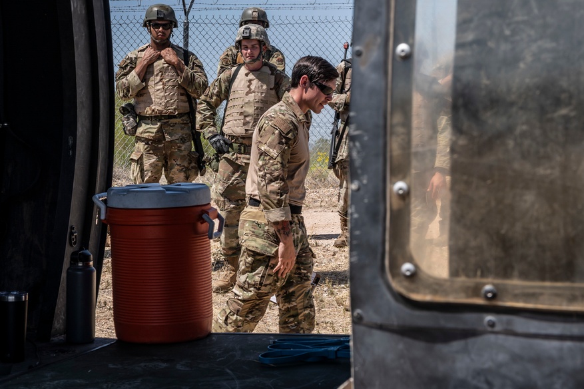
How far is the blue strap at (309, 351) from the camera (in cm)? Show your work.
Edge pixels: (258, 356), (349, 349)
Actual size ≈ 28.7 cm
Size in the image = sqrt((349 - 258)^2 + (356 - 349)^2) = 91 px
Focal length ≈ 720 px
Depth = focal length * actual size / size in the image = 720 * 28.7 / 91 = 227.1 cm
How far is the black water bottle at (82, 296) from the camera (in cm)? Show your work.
Edge pixels: (81, 250), (80, 344)
Actual size ≈ 33.9 cm
Size in the image = sqrt((81 - 80)^2 + (344 - 250)^2) = 94 px
Depth = focal length * actual size / size in the image = 720 * 33.9 / 94 = 259.7 cm
